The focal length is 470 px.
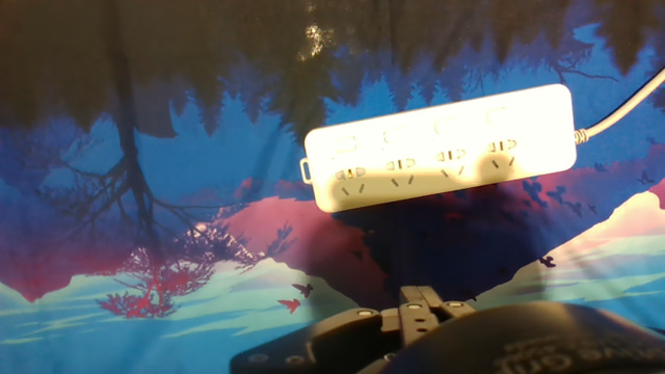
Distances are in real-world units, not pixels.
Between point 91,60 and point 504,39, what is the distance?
0.349 metres

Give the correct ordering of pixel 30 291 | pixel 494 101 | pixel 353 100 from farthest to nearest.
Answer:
pixel 30 291 → pixel 353 100 → pixel 494 101

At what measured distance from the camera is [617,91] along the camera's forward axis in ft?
1.350

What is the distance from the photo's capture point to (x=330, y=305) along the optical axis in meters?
0.439

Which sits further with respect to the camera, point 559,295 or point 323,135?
point 559,295

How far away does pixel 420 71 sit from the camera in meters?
0.405

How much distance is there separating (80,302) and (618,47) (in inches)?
20.94

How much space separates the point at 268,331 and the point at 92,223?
187 millimetres

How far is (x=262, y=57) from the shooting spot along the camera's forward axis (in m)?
0.401

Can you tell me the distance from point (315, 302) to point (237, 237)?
0.095 meters

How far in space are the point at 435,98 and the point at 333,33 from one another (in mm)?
104

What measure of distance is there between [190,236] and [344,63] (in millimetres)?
206

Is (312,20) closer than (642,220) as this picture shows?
Yes

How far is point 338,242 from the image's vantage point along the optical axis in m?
0.429

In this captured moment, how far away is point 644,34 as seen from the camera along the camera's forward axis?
0.403 meters

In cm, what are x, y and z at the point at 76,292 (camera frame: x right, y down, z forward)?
(-24.3, 9.6, 43.6)

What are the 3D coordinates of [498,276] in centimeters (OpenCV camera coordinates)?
(14.8, 8.2, 43.8)

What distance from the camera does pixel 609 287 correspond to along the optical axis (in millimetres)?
443

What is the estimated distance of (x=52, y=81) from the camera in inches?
15.77

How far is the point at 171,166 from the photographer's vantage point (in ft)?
1.364

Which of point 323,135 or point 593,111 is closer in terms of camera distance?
point 323,135

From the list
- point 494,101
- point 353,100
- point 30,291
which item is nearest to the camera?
point 494,101

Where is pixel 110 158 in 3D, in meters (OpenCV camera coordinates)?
(-0.200, -0.027, 0.414)
